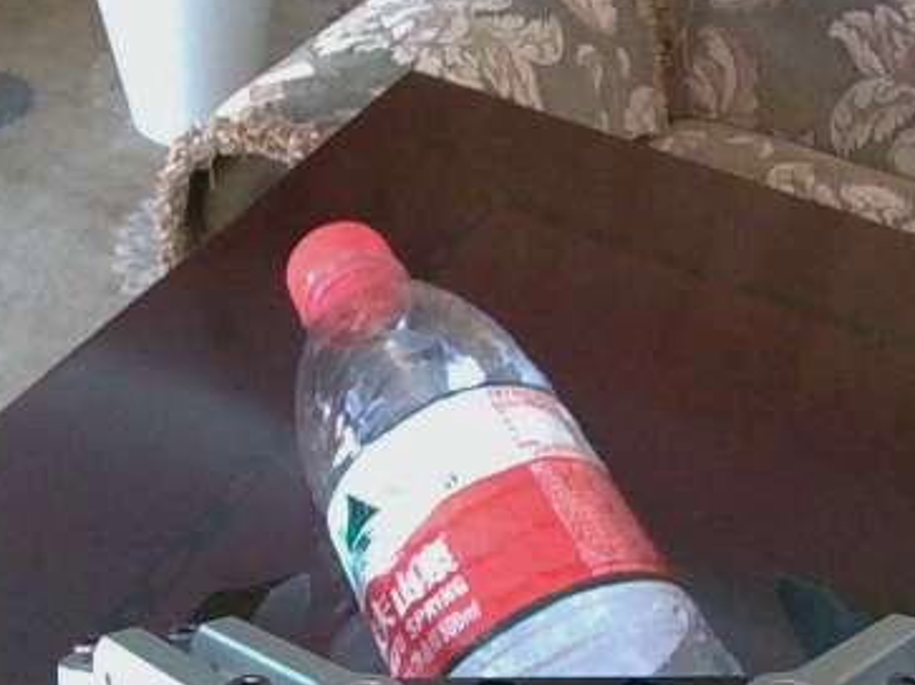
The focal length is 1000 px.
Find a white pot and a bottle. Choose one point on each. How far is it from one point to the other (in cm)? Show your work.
White pot: at (185, 33), depth ≈ 167.3 cm
Bottle: at (495, 552), depth ≈ 19.3 cm
Difference across the image ≈ 79.1 cm
Depth difference = 167.3 - 19.3 = 148.0 cm
Total distance = √(difference across the image² + depth difference²) = √(79.1² + 148.0²) = 167.8 cm
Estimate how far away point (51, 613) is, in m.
0.24
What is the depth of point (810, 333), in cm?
35.1
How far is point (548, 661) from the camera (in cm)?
18.3
